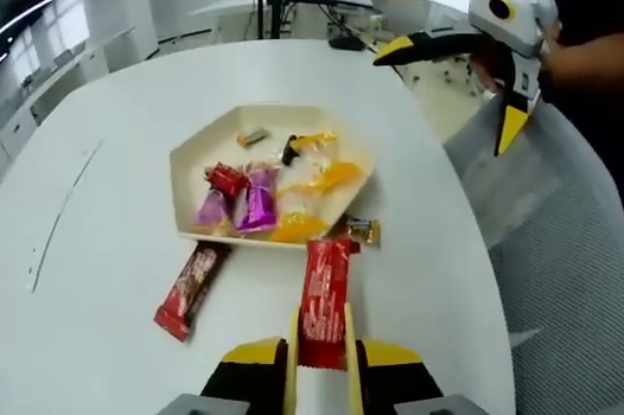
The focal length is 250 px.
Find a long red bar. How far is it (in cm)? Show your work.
Position in the image: (326, 301)
Opposite edges: (302, 300), (344, 304)
Size in the image = √((344 − 302)² + (304 − 300)²) = 42 px
Actual size ≈ 2.5 cm
Distance from the camera = focal length × actual size / size in the image = 250 × 2.5 / 42 = 14.9 cm
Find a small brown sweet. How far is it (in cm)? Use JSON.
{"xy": [363, 231], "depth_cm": 22.8}
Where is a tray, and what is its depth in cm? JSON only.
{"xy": [186, 178], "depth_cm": 24.7}
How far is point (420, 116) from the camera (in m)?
0.361
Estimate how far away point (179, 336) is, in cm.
16.8
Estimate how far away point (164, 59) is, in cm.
51.0
